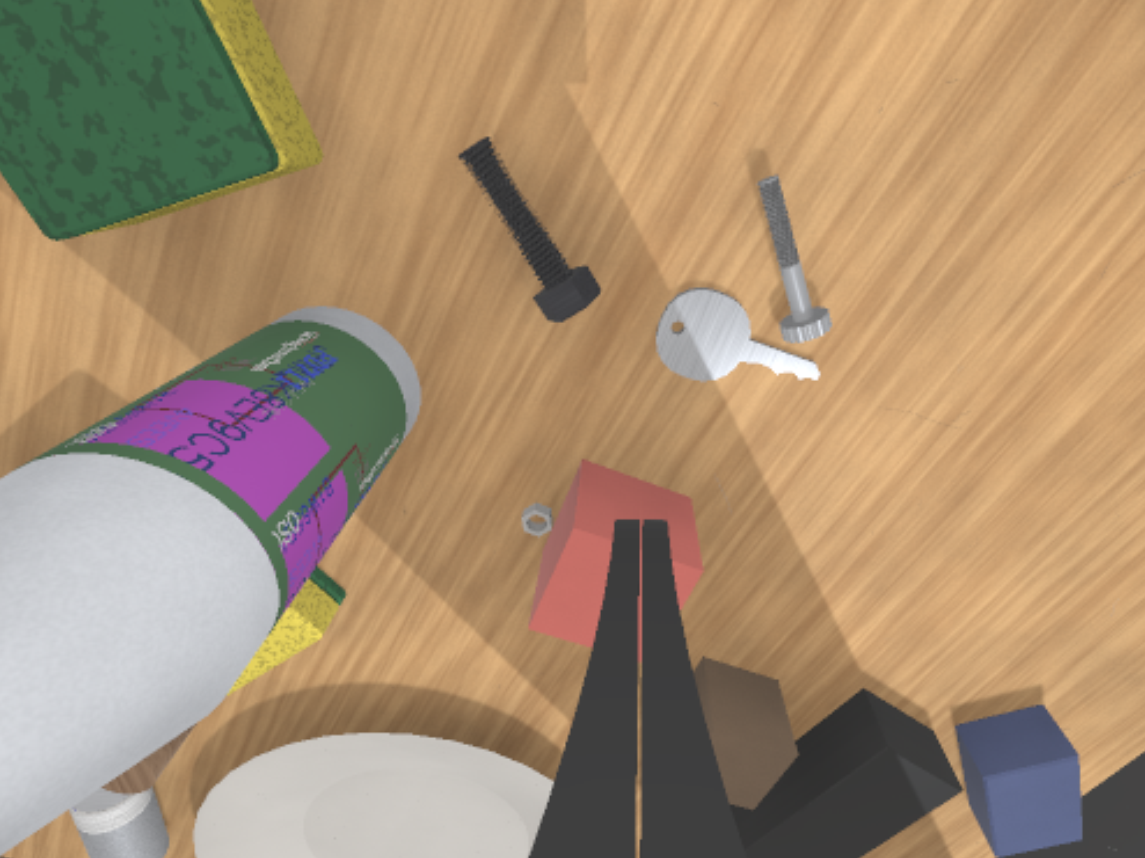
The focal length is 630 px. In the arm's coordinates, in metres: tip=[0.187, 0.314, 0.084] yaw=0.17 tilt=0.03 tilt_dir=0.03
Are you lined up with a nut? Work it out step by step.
Nut: at (531, 525)
Going straight down, the gripper lands at: (638, 442)
Error right in the picture ≈ -0.038 m
Error up in the picture ≈ -0.031 m
Picture right, in the arm's axes = (cos(yaw), sin(yaw)) = (cos(0.17), sin(0.17)) = (0.986, 0.169)
Picture up, in the arm's axes = (-sin(yaw), cos(yaw)) = (-0.169, 0.986)
Move = error right × picture right + error up × picture up = -0.038 × (0.986, 0.169) + (-0.031) × (-0.169, 0.986) = (-0.032, -0.037) m
New position = tip + move = (0.187, 0.314) + (-0.032, -0.037) = (0.155, 0.277) m
Distance to move = √((-0.032)² + (-0.037)²) = 0.049 m
Lined up (within 0.02 m)? 0.049 ≥ 0.02, so no
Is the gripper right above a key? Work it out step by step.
Key: at (717, 339)
Going straight down, the gripper lands at: (638, 442)
Error right in the picture ≈ 0.024 m
Error up in the picture ≈ 0.037 m
Picture right, in the arm's axes = (cos(yaw), sin(yaw)) = (cos(0.17), sin(0.17)) = (0.986, 0.169)
Picture up, in the arm's axes = (-sin(yaw), cos(yaw)) = (-0.169, 0.986)
Move = error right × picture right + error up × picture up = 0.024 × (0.986, 0.169) + 0.037 × (-0.169, 0.986) = (0.017, 0.041) m
New position = tip + move = (0.187, 0.314) + (0.017, 0.041) = (0.204, 0.355) m
Distance to move = √(0.017² + 0.041²) = 0.044 m
Lined up (within 0.02 m)? 0.044 ≥ 0.02, so no
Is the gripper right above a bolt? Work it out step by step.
Bolt: at (800, 314)
Going straight down, the gripper lands at: (638, 442)
Error right in the picture ≈ 0.045 m
Error up in the picture ≈ 0.046 m
Picture right, in the arm's axes = (cos(yaw), sin(yaw)) = (cos(0.17), sin(0.17)) = (0.986, 0.169)
Picture up, in the arm's axes = (-sin(yaw), cos(yaw)) = (-0.169, 0.986)
Move = error right × picture right + error up × picture up = 0.045 × (0.986, 0.169) + 0.046 × (-0.169, 0.986) = (0.037, 0.053) m
New position = tip + move = (0.187, 0.314) + (0.037, 0.053) = (0.224, 0.367) m
Distance to move = √(0.037² + 0.053²) = 0.065 m
Lined up (within 0.02 m)? 0.065 ≥ 0.02, so no
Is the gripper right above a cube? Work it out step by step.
Cube: at (592, 548)
Going straight down, the gripper lands at: (638, 442)
Error right in the picture ≈ -0.014 m
Error up in the picture ≈ -0.013 m
Picture right, in the arm's axes = (cos(yaw), sin(yaw)) = (cos(0.17), sin(0.17)) = (0.986, 0.169)
Picture up, in the arm's axes = (-sin(yaw), cos(yaw)) = (-0.169, 0.986)
Move = error right × picture right + error up × picture up = -0.014 × (0.986, 0.169) + (-0.013) × (-0.169, 0.986) = (-0.012, -0.015) m
New position = tip + move = (0.187, 0.314) + (-0.012, -0.015) = (0.175, 0.299) m
Distance to move = √((-0.012)² + (-0.015)²) = 0.019 m
Lined up (within 0.02 m)? 0.019 < 0.02, so yes
